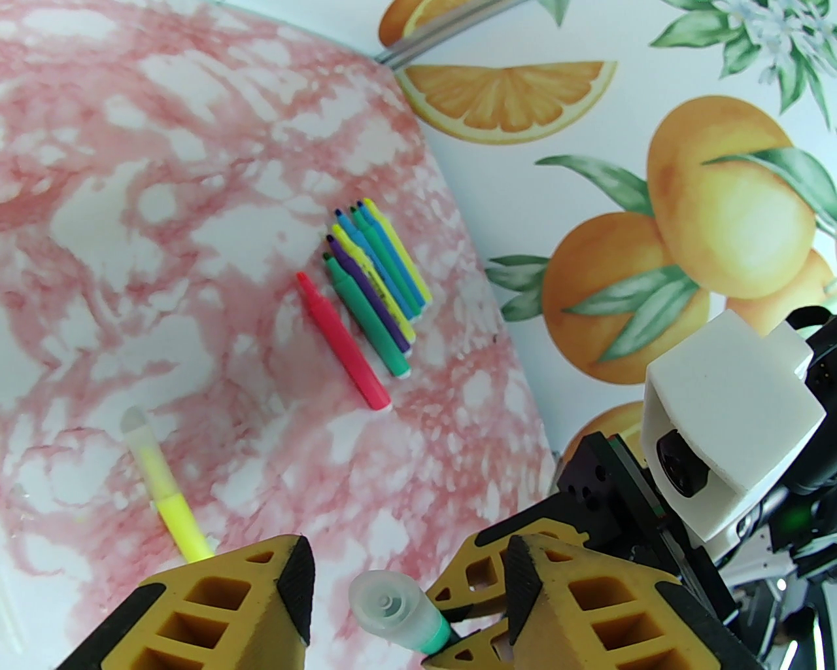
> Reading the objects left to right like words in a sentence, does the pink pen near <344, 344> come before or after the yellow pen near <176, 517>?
after
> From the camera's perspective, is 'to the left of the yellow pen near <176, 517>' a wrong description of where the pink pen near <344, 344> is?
yes
